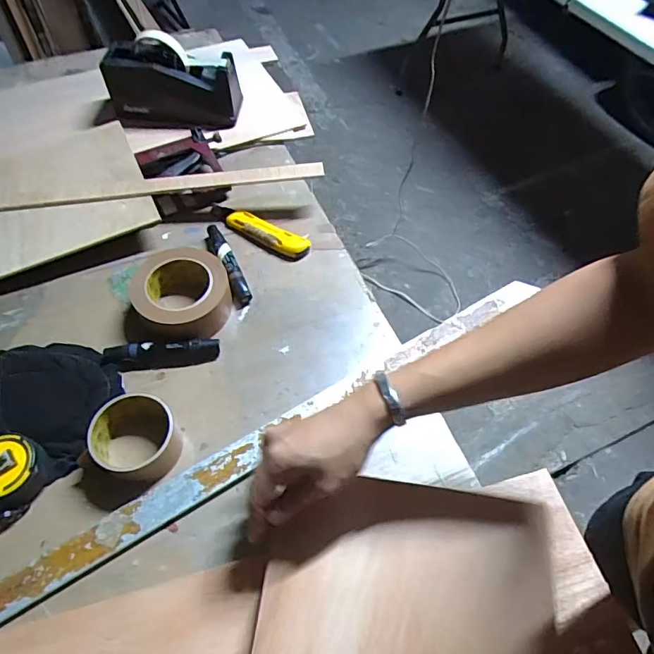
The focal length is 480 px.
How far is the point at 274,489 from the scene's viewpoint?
397mm

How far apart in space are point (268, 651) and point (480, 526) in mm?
214

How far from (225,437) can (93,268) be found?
12.34 inches

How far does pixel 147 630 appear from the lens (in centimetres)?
43.1

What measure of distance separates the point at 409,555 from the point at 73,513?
332 millimetres

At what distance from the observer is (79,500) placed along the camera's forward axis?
19.37 inches

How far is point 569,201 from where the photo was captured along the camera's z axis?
6.084 ft

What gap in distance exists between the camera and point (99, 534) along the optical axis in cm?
46.8

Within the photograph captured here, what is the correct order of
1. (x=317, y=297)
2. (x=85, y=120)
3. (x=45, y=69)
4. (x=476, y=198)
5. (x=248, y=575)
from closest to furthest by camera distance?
(x=248, y=575) → (x=317, y=297) → (x=85, y=120) → (x=45, y=69) → (x=476, y=198)

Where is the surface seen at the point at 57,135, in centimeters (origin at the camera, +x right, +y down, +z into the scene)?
(-42.9, -30.5, 77.0)

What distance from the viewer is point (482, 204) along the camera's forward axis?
188.1 centimetres

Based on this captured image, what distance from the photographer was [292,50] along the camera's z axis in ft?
7.715

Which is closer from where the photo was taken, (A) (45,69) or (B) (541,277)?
(A) (45,69)

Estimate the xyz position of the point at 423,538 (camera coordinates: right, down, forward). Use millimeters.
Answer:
(88, 192, 441)

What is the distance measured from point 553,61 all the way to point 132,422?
268.0cm

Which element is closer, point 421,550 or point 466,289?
point 421,550

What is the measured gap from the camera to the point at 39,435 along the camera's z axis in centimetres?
52.0

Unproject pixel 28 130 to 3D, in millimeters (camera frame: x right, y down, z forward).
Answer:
(-480, -315, 778)

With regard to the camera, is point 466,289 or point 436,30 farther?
point 436,30

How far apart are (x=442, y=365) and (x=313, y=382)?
0.701 feet

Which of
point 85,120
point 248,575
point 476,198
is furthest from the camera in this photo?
point 476,198

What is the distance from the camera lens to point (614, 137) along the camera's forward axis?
6.827 feet

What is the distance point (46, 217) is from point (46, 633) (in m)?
0.503
